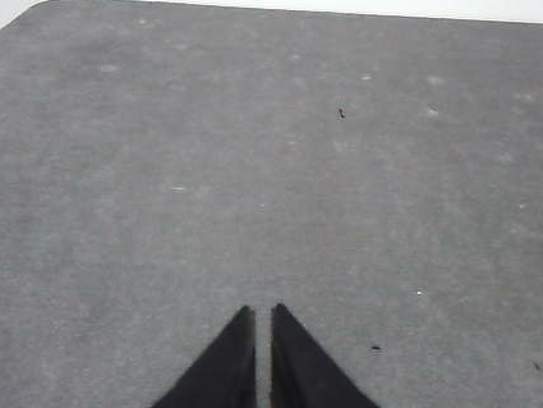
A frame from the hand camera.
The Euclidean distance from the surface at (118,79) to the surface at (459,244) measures 12.7 in.
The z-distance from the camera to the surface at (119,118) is 17.6 in.
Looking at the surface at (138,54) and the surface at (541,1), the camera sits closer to the surface at (138,54).
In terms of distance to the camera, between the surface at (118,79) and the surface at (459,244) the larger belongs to the surface at (118,79).
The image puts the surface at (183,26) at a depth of 24.9 in.
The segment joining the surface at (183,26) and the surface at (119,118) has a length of 8.9 in.
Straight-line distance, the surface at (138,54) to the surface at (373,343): 15.7 in.
